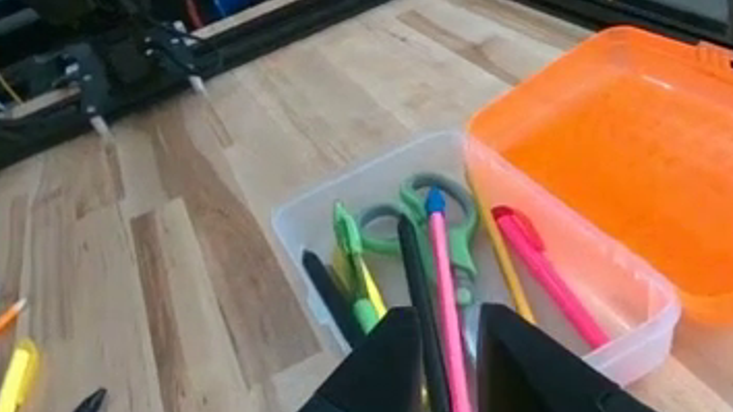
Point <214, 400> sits 34.7 cm from the camera.
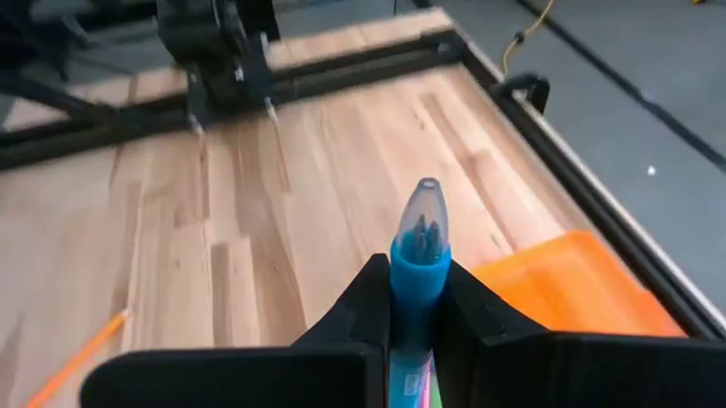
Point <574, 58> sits 220.1 cm from the camera.
